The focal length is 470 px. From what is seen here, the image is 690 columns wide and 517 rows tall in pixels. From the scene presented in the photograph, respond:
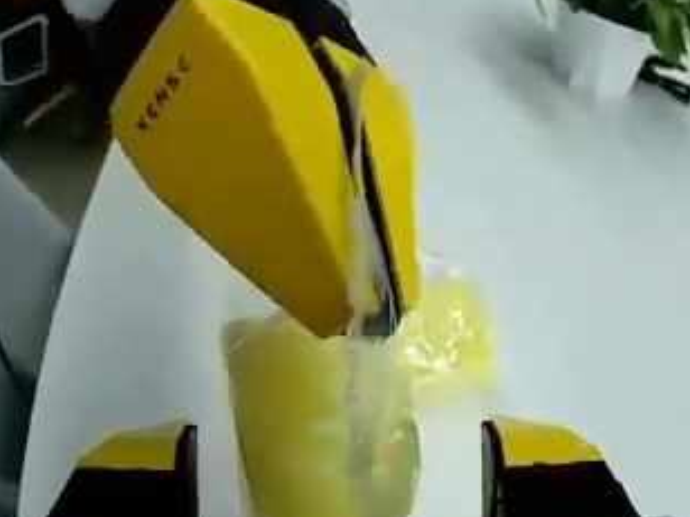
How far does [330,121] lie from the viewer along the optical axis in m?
0.065

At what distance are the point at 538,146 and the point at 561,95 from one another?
0.162 metres

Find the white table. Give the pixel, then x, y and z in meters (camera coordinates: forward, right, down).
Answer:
(628, 251), at (0.409, 0.280, -0.002)

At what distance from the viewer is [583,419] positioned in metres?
0.301

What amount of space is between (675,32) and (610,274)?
345mm

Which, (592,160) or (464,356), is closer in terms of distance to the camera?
(464,356)

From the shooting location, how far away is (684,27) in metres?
0.443

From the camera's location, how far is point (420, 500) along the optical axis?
0.268 m

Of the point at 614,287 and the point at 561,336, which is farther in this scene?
the point at 614,287

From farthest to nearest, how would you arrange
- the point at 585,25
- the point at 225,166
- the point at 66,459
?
1. the point at 585,25
2. the point at 66,459
3. the point at 225,166

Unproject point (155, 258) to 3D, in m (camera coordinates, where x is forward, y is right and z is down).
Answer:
(0.390, -0.165, 0.002)

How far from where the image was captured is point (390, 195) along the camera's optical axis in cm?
7.4

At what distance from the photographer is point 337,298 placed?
61mm

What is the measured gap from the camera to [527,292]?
14.87 inches

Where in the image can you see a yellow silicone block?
(316, 497)

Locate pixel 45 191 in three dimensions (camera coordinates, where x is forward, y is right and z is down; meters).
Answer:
(1.550, -1.153, -0.239)

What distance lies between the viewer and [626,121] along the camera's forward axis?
0.573 meters

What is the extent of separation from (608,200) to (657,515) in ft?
1.092
